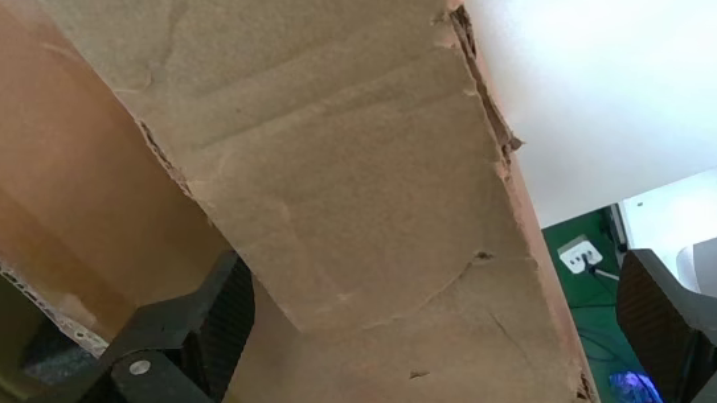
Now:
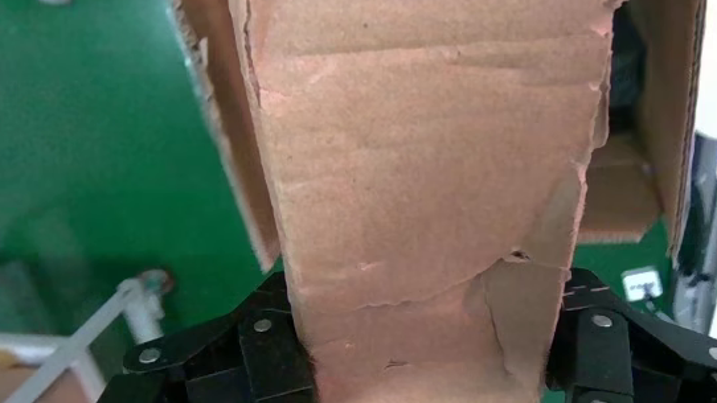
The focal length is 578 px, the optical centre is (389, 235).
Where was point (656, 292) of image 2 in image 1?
[597, 259]
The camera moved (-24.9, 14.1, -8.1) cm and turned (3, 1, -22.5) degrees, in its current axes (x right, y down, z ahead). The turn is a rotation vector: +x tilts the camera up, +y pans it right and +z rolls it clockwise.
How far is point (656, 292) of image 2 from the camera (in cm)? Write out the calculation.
Match in image 1: (597, 259)
Lens distortion: small
Without the rotation = (597, 259) rotated by (-3, -1, 22.5) degrees = (556, 364)
Disparity in x = 556 - 656 = -100 px
Pixels from centre = 556 - 389 = 167 px
Depth = (focal length · move right - pixels from centre · move ahead) / disparity = (578 · (-24.9) - 167 · (-8.1)) / (-100) = (-14392.2 - (-1352.7)) / (-100) = -13039.5 / (-100) = 130.4 cm
